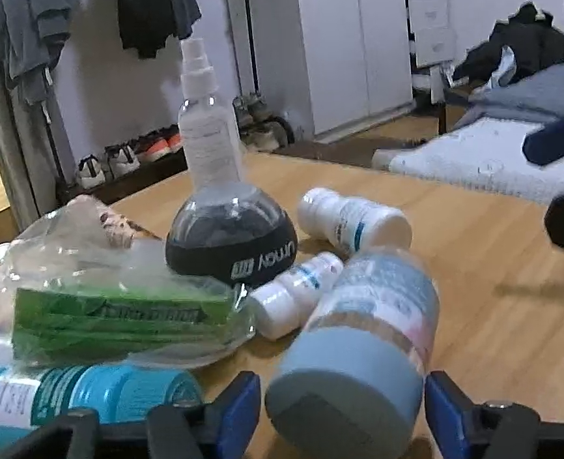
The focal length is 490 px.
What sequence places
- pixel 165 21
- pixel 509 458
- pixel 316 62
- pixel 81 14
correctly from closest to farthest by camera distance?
pixel 509 458
pixel 165 21
pixel 81 14
pixel 316 62

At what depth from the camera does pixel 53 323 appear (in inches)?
6.35

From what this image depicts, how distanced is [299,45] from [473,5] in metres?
1.221

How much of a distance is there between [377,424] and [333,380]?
0.020 meters

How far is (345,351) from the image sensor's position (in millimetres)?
133

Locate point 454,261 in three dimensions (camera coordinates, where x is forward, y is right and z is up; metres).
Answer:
(0.260, 0.096, -0.017)

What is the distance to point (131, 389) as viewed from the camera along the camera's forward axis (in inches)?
5.64

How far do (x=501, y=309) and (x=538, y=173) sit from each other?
416 millimetres

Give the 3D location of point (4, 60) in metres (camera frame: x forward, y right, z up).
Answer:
(1.439, -0.990, 0.604)

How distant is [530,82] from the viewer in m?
0.904

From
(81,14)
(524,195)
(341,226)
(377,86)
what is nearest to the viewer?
(341,226)

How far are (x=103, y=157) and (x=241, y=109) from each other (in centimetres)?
65.0

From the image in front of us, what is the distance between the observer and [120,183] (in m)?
2.046

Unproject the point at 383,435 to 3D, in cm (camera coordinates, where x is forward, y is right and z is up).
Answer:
(13.2, 2.9, -6.1)

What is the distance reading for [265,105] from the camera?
2.318 metres

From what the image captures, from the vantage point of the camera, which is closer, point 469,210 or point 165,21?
point 469,210

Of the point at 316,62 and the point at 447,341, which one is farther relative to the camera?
the point at 316,62

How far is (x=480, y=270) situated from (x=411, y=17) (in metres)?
2.529

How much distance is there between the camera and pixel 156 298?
0.608 feet

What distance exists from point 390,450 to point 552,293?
0.451ft

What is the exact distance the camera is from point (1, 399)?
0.145m

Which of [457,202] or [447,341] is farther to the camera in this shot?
[457,202]

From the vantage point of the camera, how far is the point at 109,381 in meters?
0.146
